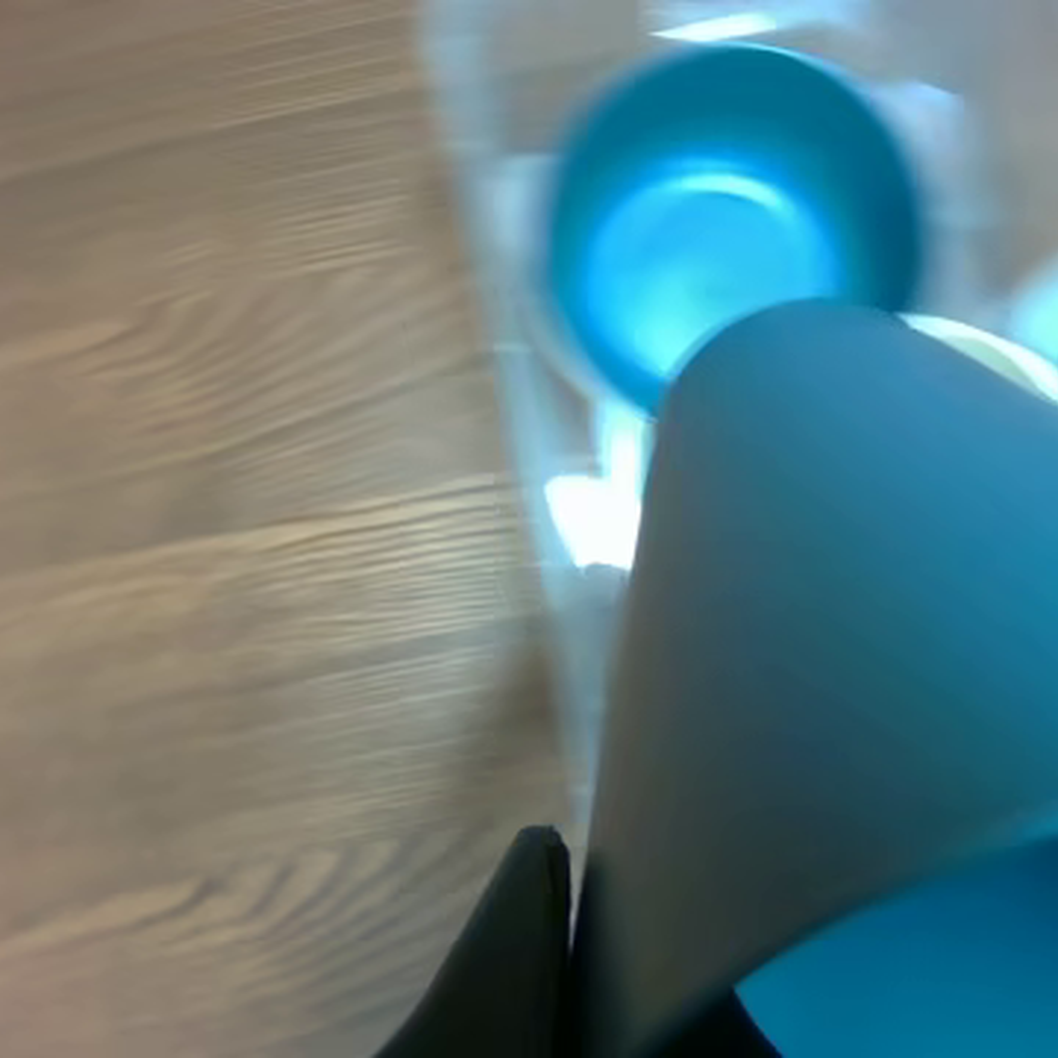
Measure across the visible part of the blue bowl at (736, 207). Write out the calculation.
Physical size ≈ 16.1 cm
Edges: (545, 279), (895, 139)
Size in pixels = sqrt((895 - 545)^2 + (279 - 139)^2) = 377 px
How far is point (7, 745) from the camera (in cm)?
45.8
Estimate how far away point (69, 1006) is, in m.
0.446
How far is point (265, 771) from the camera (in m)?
0.460
